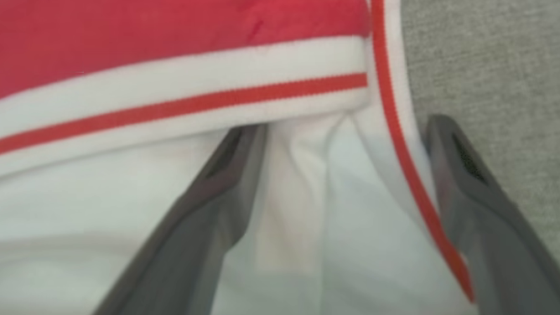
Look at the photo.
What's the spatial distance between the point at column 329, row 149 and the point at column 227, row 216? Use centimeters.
Approximately 2.9 cm.
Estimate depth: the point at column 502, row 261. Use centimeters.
Approximately 6.6 cm.
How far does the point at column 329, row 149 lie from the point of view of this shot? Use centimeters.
Approximately 9.8 cm.
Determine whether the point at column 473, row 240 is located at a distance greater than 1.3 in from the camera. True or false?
True.
